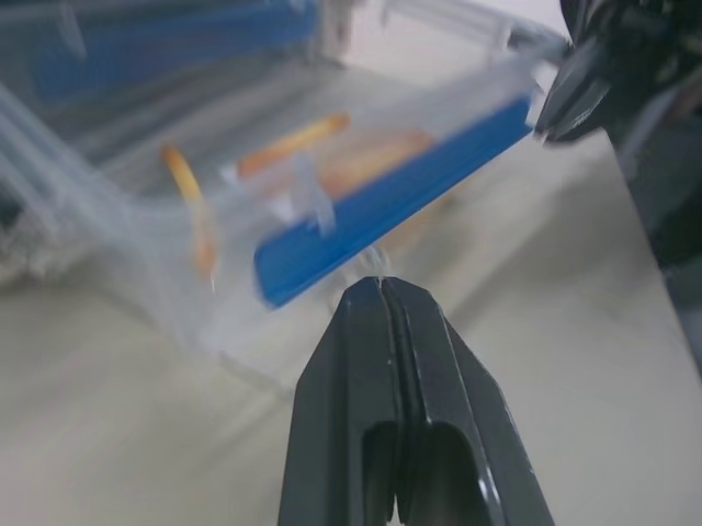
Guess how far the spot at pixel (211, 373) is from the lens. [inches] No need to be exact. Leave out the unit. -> 7
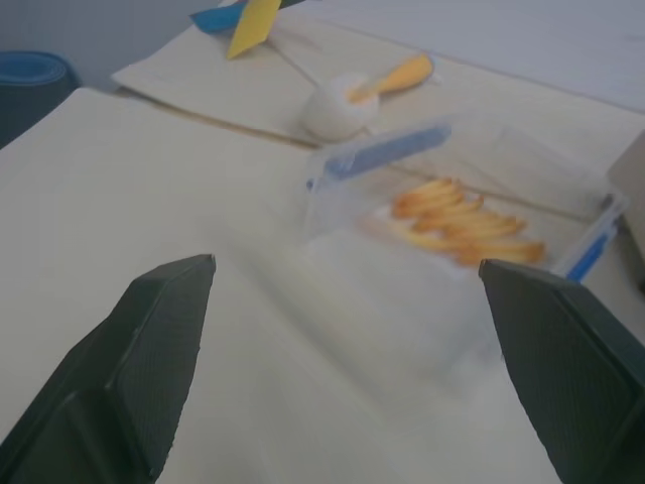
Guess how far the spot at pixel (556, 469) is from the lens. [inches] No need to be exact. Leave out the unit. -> 3
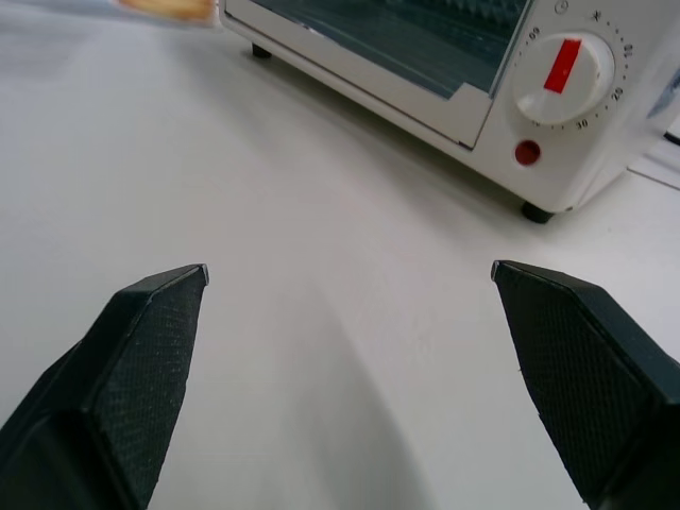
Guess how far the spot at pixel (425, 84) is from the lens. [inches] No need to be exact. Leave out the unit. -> 10
